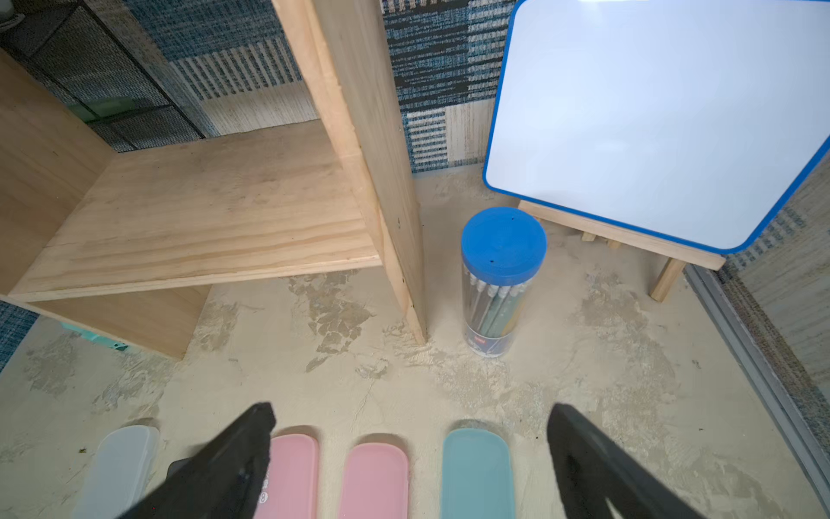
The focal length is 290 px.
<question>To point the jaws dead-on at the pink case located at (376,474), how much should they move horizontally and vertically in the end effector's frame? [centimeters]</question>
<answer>Move the gripper 4.1 cm to the left and 27.5 cm down.</answer>
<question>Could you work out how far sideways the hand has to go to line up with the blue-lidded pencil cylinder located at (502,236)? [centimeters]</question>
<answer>Should be 7.5 cm to the right.</answer>
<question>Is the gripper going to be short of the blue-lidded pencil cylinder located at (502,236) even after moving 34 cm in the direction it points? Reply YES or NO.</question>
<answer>NO</answer>
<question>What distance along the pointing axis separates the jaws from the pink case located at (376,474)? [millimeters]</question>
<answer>136 mm from the fingertips.</answer>
